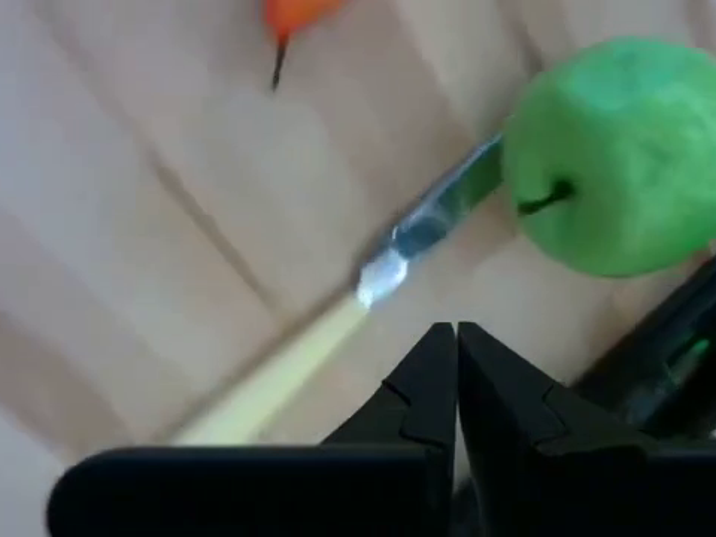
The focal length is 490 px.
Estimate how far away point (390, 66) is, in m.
0.167
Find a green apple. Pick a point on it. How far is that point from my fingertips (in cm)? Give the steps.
Where the fingertips would meet: at (467, 350), depth ≈ 10.9 cm
Green apple: at (634, 154), depth ≈ 13.1 cm
Forward = object depth − fingertip depth = 13.1 − 10.9 = 2.2 cm
Right of the fingertips ≈ 4.7 cm
Down from the fingertips ≈ -4.9 cm
Distance = √(forward² + right² + down²) = √(2.2² + 4.7² + (-4.9)²) = 7.1 cm
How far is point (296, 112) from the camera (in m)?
0.160
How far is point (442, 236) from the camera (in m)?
0.186
